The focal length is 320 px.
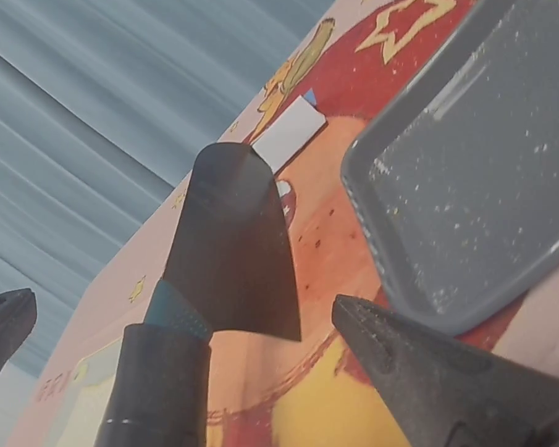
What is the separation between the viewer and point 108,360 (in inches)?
11.61

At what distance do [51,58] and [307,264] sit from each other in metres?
1.106

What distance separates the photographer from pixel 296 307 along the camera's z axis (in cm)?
15.6

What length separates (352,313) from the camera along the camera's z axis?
0.336ft

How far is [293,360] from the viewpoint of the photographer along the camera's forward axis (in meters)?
0.139

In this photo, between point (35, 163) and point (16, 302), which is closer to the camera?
point (16, 302)

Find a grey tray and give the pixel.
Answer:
[532,122]

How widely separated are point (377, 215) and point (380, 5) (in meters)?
0.227

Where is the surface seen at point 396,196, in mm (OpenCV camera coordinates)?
(50, -10, 140)

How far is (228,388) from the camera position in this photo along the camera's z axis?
15.7cm

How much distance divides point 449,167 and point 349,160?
51 millimetres

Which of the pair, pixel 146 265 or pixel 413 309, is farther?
pixel 146 265

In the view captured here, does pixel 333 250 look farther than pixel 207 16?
No

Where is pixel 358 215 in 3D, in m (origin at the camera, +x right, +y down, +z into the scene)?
(0.031, -0.003, 0.132)

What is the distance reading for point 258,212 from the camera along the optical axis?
0.189 m

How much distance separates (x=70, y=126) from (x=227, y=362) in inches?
43.59

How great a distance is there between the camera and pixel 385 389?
0.295 ft

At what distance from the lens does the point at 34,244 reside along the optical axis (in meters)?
1.344
